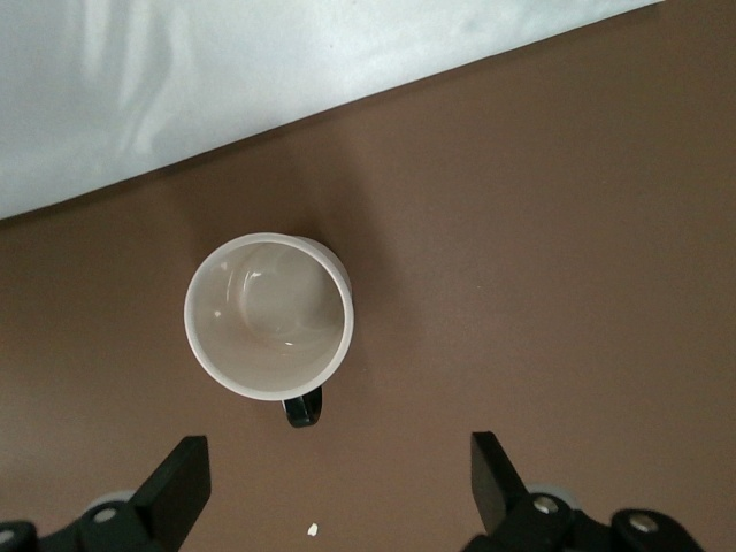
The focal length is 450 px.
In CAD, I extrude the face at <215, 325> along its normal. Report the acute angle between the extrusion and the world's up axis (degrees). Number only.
87
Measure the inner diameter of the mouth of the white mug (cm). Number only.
9.0
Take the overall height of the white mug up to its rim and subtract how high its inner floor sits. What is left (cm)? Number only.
8.2
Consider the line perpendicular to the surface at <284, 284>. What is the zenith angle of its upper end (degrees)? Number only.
1
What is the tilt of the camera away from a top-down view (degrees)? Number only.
7
